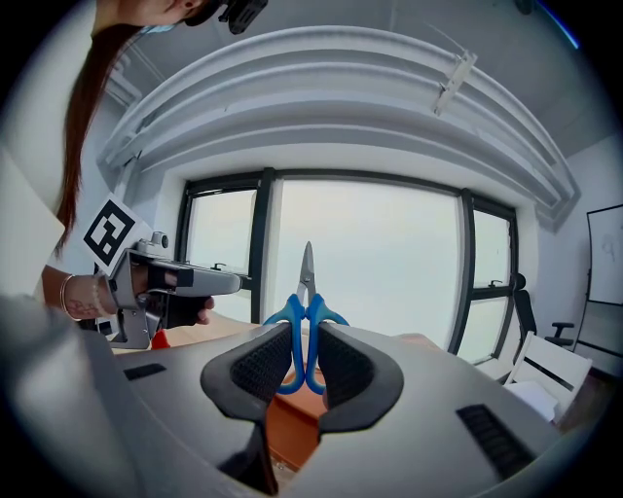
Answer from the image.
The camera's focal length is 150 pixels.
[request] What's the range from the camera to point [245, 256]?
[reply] ~107.3 cm
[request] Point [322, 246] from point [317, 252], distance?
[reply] ~5.4 cm
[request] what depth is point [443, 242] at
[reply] ~92.7 cm
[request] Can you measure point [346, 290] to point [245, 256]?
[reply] ~78.6 cm
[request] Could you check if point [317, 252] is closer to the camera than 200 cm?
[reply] yes
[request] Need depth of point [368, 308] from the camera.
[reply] ~98.6 cm
